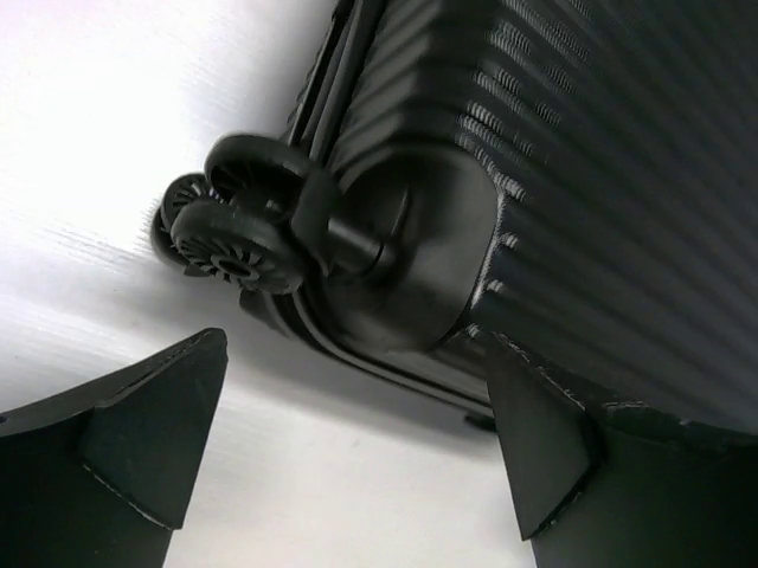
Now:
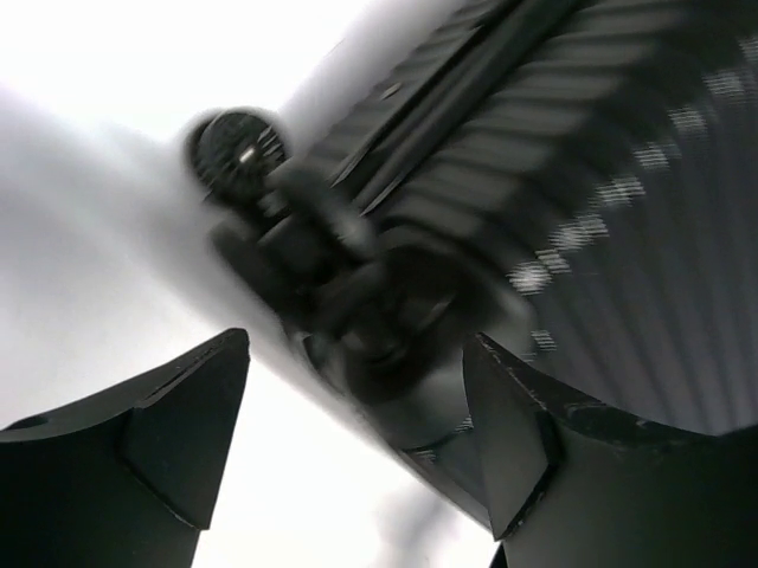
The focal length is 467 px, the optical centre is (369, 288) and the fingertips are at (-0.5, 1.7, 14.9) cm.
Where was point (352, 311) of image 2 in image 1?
[326, 243]
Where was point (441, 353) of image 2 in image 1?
[419, 249]
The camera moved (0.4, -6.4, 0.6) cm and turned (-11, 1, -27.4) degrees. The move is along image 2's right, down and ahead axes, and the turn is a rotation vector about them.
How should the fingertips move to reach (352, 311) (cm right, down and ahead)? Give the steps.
In image 1: (326, 243)
Lens distortion: small
With the camera's turn undone = (326, 243) rotated by (11, -1, 27.4) degrees = (364, 135)
Parallax in y = 135 - 311 = -176 px
Pixels from centre = 135 - 288 = -153 px
Depth = (focal length * move down - pixels from centre * move ahead) / parallax = (467 * (-6.4) - (-153) * 0.6) / (-176) = (-2988.8 - (-91.8)) / (-176) = -2897 / (-176) = 16.5 cm
Right of the camera = (x - centre x) * depth / focal length = (352 - 369) * 16.5 / 467 = -0.6 cm
Down from the camera = (y - centre y) * depth / focal length = (311 - 288) * 16.5 / 467 = 0.8 cm
From the fingertips = (right, down, depth) - fingertips = (-0.6, 0.8, 16.5) - (-0.5, 1.7, 14.9) = (-0.1, -0.9, 1.6) cm
Between the fingers? no
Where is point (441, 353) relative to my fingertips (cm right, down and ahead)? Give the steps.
In image 1: (419, 249)
Lens distortion: small
With the camera's turn undone = (419, 249) rotated by (11, -1, 27.4) degrees = (447, 187)
Parallax in y = 187 - 353 = -166 px
Pixels from centre = 187 - 288 = -101 px
Depth = (focal length * move down - pixels from centre * move ahead) / parallax = (467 * (-6.4) - (-101) * 0.6) / (-166) = (-2988.8 - (-60.6)) / (-166) = -2928.2 / (-166) = 17.6 cm
Right of the camera = (x - centre x) * depth / focal length = (441 - 369) * 17.6 / 467 = 2.7 cm
Down from the camera = (y - centre y) * depth / focal length = (353 - 288) * 17.6 / 467 = 2.4 cm
From the fingertips = (right, down, depth) - fingertips = (2.7, 2.4, 17.6) - (-0.5, 1.7, 14.9) = (3.2, 0.7, 2.7) cm
Between the fingers? no
